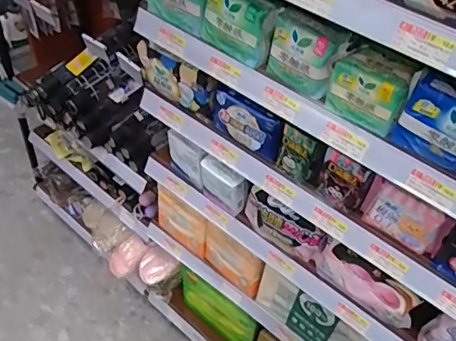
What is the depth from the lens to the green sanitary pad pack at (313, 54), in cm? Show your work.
Edges: (275, 25), (344, 55)
Physical span across the line of sight ≈ 10.8 cm
Span in the image = √((344 − 275)² + (55 − 25)²) = 75 px
Focal length ≈ 460 px
Depth = focal length × physical span / span in the image = 460 × 10.8 / 75 = 66.2 cm
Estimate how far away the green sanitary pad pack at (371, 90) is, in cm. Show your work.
Edges: (385, 49), (351, 121)
Physical span across the line of sight ≈ 10.8 cm
Span in the image = √((385 − 351)² + (121 − 49)²) = 80 px
Depth = focal length × physical span / span in the image = 460 × 10.8 / 80 = 62.1 cm
